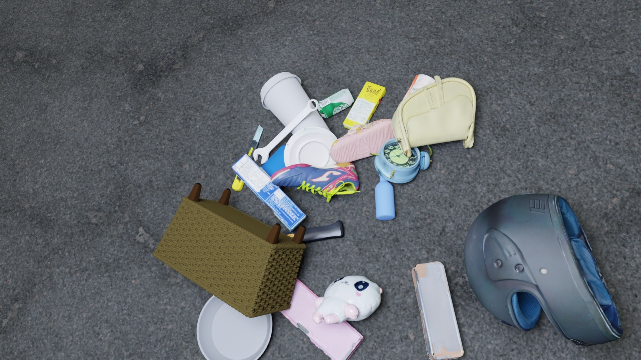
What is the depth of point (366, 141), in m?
1.19
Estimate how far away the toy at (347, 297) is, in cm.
105.9
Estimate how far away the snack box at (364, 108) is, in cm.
130.2
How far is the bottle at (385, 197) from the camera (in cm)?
118.3
